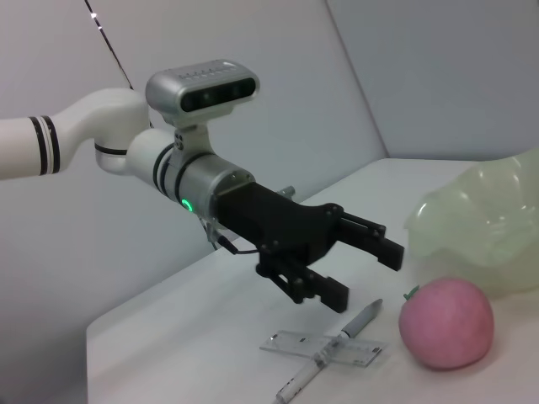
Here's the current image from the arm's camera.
The peach — how wide is it in reality? In meters, please.
0.066 m

How far back from the lens is the peach? In meters, please.
0.348 m

